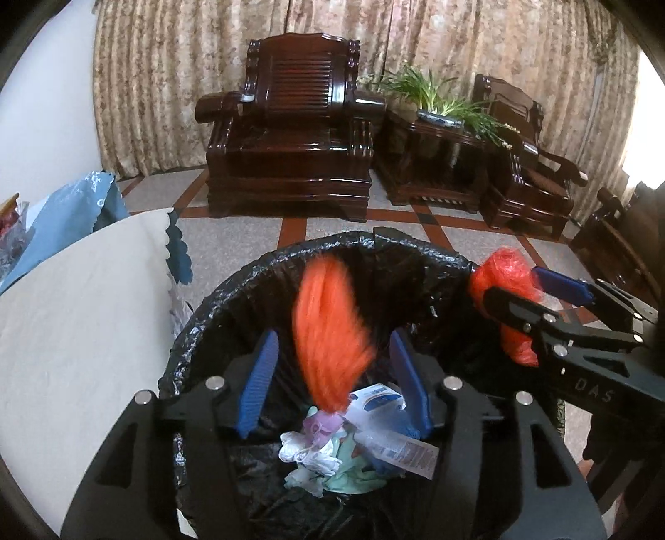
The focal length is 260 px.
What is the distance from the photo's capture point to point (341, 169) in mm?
1091

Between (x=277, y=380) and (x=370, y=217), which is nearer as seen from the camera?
(x=277, y=380)

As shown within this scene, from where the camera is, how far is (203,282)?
0.906 m

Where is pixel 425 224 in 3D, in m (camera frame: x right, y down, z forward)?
(0.492, -0.261, 1.305)

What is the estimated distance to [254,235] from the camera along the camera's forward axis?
1.123 metres

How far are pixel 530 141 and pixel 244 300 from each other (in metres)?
1.723

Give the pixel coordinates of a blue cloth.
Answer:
(71, 208)

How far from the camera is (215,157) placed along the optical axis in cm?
99.7

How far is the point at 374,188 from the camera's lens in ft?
5.093

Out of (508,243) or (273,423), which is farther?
(508,243)

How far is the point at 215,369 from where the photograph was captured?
7.09 inches

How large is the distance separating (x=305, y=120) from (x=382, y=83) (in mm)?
569

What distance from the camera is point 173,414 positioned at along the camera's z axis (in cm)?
6.1

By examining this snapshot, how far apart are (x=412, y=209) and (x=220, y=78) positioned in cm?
166.5

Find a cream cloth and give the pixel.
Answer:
[83,324]

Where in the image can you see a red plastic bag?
(507,270)

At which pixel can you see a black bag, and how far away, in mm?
[233, 291], 208 mm

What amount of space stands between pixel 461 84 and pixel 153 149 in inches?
98.31

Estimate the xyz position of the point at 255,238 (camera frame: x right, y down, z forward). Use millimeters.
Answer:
(-355, -157, 1114)

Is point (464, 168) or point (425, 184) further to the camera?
point (464, 168)

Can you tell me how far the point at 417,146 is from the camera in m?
1.196
